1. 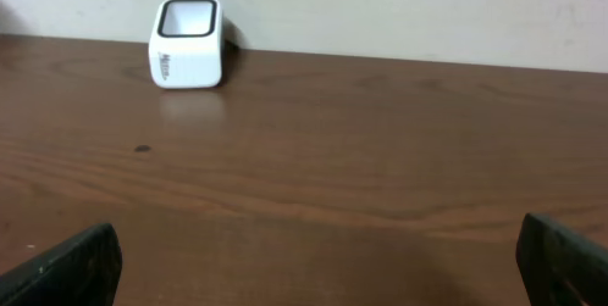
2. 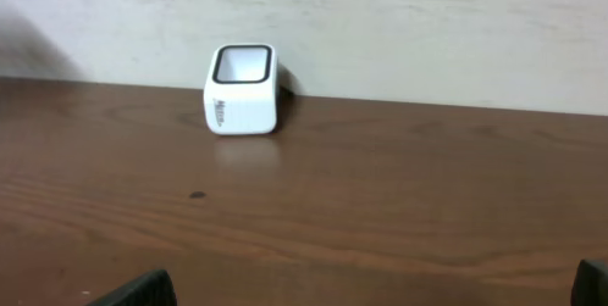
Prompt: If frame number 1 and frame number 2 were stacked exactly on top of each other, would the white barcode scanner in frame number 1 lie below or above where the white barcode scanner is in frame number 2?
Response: above

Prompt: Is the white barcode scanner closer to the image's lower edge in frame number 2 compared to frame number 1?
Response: yes

